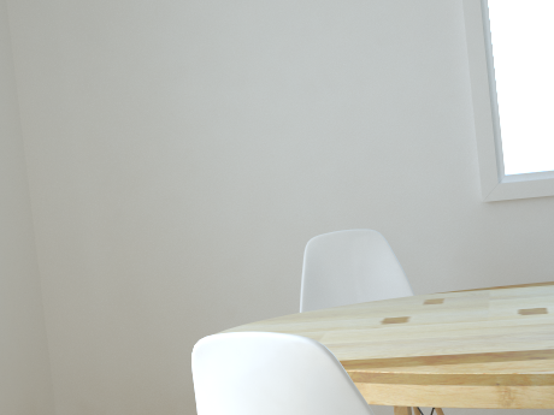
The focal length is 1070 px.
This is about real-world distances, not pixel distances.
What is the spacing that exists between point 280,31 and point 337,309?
5.45 feet

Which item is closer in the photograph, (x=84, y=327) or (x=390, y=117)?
(x=390, y=117)

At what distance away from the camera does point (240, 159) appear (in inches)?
171

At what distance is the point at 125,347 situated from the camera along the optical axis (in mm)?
4517

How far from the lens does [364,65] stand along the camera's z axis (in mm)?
4227

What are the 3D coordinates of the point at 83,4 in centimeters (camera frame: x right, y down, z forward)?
(-81, -86, 444)

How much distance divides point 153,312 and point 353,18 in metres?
1.46

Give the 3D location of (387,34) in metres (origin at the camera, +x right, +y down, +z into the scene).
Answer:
(0.42, -0.67, 4.20)

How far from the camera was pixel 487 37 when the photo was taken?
4.10 meters

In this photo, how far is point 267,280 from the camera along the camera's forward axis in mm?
4369

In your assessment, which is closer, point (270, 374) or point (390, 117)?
point (270, 374)

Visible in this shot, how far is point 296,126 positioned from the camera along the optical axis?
430 cm

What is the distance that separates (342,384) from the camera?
5.32 feet

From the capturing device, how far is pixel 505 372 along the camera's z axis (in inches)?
78.9

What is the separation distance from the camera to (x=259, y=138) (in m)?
4.33

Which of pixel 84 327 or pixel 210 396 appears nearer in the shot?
pixel 210 396

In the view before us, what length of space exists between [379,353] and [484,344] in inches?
8.5

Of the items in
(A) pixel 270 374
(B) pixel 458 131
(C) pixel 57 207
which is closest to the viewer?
(A) pixel 270 374

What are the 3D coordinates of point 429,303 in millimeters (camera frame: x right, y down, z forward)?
(405, 258, 2904)

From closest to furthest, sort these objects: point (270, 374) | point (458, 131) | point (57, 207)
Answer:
point (270, 374) < point (458, 131) < point (57, 207)

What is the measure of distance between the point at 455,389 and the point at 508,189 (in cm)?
218

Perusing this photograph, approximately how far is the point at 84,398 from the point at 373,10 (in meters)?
2.04

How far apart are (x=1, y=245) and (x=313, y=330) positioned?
200 cm
